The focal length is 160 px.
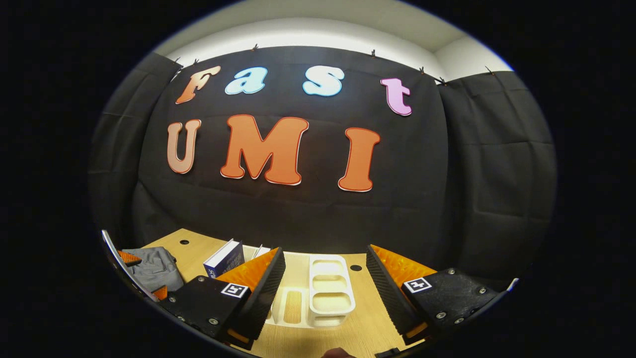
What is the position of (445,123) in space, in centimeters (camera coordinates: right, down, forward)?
(74.9, -40.3, 65.1)

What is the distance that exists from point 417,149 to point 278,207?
709 mm

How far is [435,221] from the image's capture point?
696mm

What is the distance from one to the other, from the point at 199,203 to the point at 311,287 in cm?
68.5

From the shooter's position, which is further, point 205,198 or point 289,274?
point 205,198

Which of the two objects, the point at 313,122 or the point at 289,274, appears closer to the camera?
the point at 289,274

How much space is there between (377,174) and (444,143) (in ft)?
1.655

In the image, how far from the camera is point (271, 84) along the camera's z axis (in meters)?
0.566

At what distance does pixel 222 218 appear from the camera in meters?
0.646

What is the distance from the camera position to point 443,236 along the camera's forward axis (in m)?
0.711

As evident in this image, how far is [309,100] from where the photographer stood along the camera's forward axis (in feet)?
1.917

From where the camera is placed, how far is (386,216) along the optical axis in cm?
67.4

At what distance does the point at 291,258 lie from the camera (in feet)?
1.295

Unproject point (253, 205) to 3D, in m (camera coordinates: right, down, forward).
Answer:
(-0.285, 0.108, 0.637)

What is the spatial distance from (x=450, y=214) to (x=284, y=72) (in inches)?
49.38

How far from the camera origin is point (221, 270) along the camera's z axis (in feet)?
0.753

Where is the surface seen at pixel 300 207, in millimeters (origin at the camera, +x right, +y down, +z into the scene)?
(-78, 111, 647)

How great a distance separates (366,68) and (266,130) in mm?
629

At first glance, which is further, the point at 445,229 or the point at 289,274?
the point at 445,229

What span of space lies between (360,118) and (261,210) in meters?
0.621

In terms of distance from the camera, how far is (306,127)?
0.593m
